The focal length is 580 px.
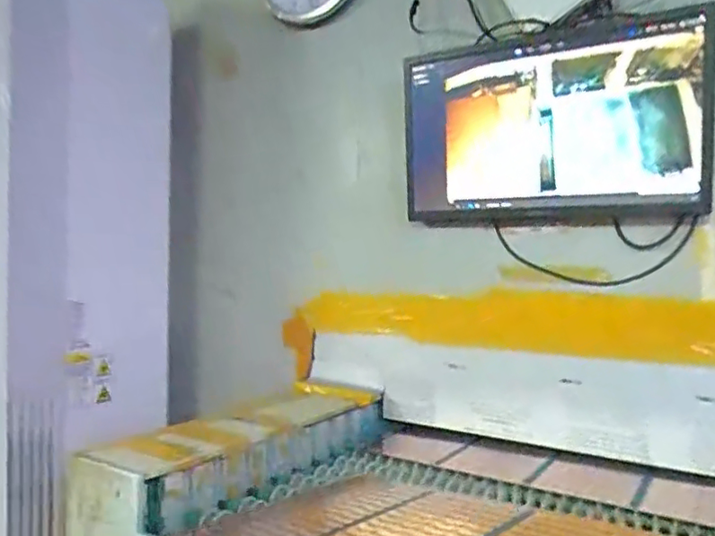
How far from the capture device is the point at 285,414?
1045 mm

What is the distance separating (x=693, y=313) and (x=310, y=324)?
73.5 centimetres

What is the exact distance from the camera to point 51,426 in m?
1.143

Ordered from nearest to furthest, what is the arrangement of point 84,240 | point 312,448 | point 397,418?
point 312,448, point 397,418, point 84,240

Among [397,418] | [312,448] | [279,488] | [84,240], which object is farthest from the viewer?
[84,240]

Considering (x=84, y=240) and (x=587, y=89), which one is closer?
(x=587, y=89)

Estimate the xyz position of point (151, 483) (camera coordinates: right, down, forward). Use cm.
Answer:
(-26.2, 27.4, 74.7)

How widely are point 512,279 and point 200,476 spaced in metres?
0.613

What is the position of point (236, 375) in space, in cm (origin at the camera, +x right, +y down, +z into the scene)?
(-27.5, 24.5, 133.8)

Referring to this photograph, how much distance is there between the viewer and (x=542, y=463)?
38.71 inches

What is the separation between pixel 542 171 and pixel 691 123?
0.221 meters

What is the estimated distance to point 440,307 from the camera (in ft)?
3.677

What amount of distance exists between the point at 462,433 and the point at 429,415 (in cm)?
7.2

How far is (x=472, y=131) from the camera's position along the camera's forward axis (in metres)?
1.004

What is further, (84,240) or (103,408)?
(84,240)

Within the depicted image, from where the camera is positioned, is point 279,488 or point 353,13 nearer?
point 279,488

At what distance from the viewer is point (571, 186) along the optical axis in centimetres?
95.0

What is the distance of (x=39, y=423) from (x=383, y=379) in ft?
2.208

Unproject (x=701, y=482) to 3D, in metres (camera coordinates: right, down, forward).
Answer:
(0.520, 0.325, 0.868)

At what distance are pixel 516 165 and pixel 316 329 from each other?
551 mm

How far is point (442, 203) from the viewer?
3.426ft

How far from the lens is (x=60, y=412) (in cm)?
114.4

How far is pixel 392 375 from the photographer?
1181mm
